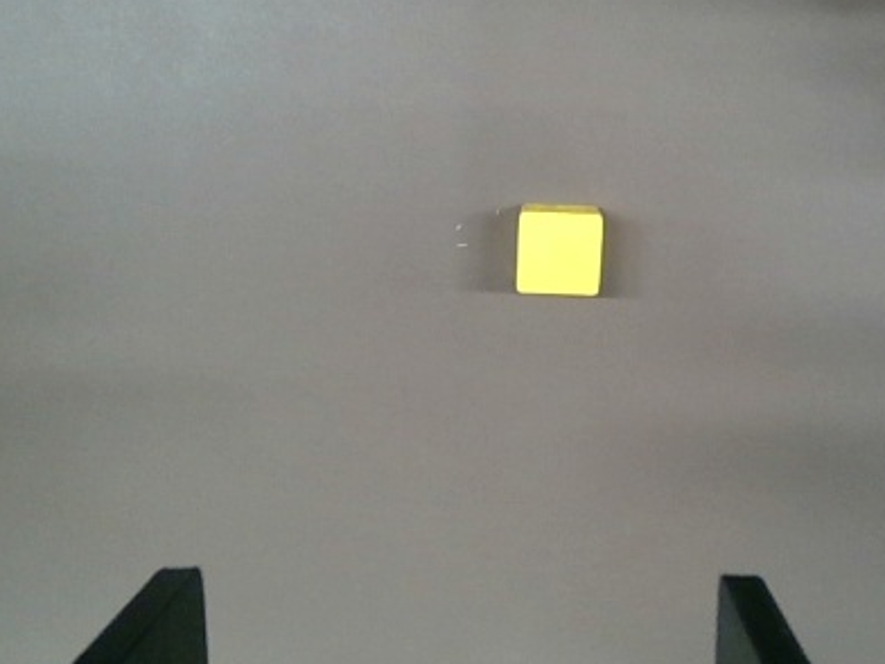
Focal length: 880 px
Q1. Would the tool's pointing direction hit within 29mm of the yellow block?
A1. No.

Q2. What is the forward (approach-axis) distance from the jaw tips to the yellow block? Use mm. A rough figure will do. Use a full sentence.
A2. In the gripper's forward direction, the gap from the tips to the yellow block measures 350mm.

